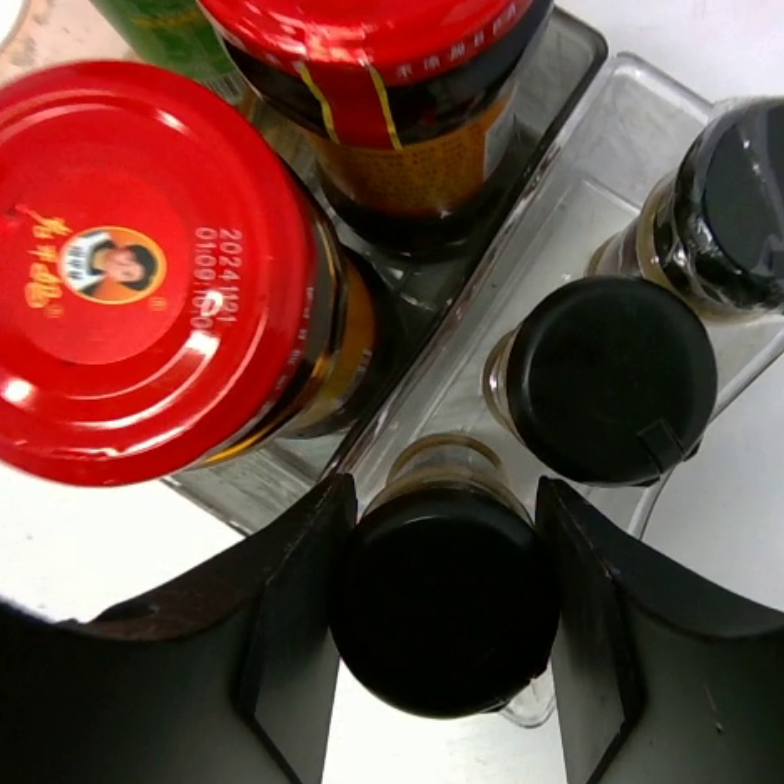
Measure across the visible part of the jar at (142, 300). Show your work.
True size ~ 6.2 cm
Edges: (75, 64), (189, 466)
Size in pixels = sqrt((189 - 75)**2 + (466 - 64)**2) = 418 px
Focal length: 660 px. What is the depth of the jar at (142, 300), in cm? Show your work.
Depth = focal length * true size / size in pixels = 660 * 6.2 / 418 = 9.8 cm
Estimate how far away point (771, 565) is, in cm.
22.7
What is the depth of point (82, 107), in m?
0.096
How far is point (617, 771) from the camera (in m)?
0.078
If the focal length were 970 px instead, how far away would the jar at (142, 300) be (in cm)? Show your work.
Depth = focal length * true size / size in pixels = 970 * 6.2 / 418 = 14.4 cm
